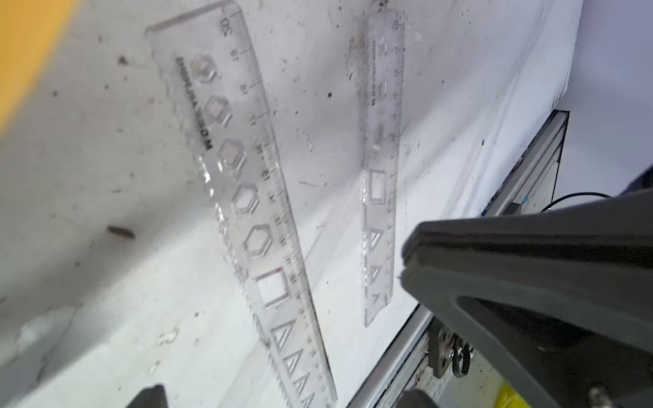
* **the point at (65,119) z-depth:** 81 mm.
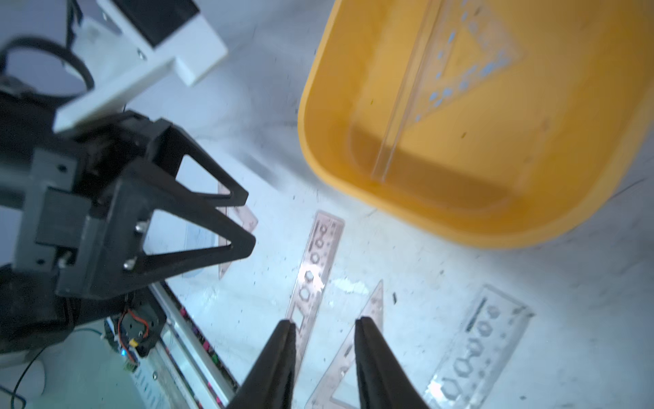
* **the point at (185,292) z-depth:** 311 mm.
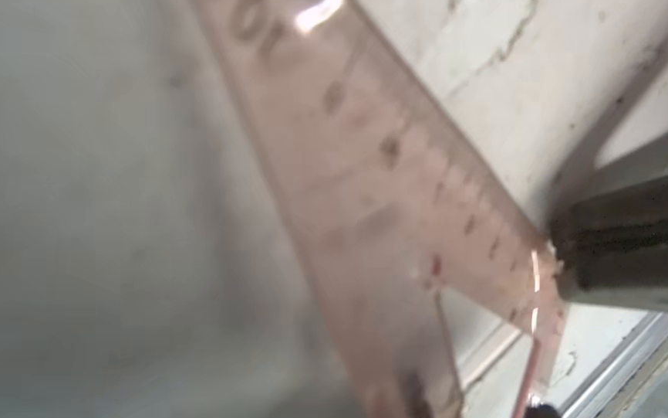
* **the point at (576,17) z-depth:** 59 mm.
